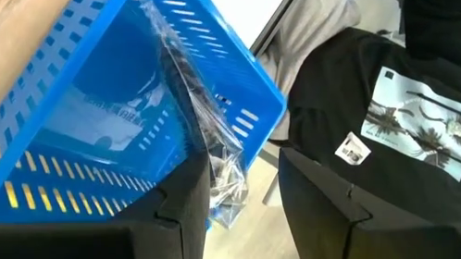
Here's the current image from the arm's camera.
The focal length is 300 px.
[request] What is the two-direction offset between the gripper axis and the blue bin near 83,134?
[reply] 8.7 centimeters left, then 2.0 centimeters down
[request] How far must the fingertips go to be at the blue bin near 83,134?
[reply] approx. 10.9 centimeters
